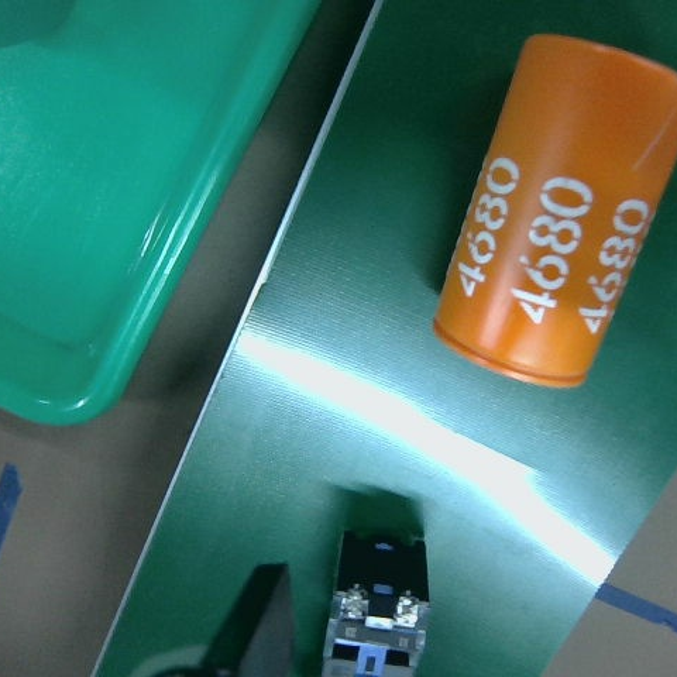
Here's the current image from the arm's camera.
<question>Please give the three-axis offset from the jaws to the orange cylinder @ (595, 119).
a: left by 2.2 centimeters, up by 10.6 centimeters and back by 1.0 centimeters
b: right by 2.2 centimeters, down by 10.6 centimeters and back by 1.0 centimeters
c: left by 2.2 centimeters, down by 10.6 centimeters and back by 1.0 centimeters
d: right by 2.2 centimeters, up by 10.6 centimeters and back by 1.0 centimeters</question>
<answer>d: right by 2.2 centimeters, up by 10.6 centimeters and back by 1.0 centimeters</answer>
